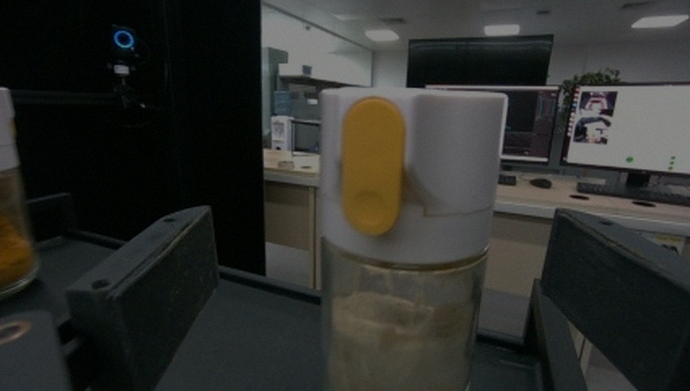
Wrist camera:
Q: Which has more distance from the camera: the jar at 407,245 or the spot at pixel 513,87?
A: The spot at pixel 513,87 is further.
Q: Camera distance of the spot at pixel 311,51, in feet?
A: Roughly 14 feet from the viewpoint.
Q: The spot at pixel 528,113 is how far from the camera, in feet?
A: It's about 5 feet away.
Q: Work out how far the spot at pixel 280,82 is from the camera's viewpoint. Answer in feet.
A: About 14 feet.
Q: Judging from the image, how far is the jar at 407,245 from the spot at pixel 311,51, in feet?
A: Estimated: 15 feet.
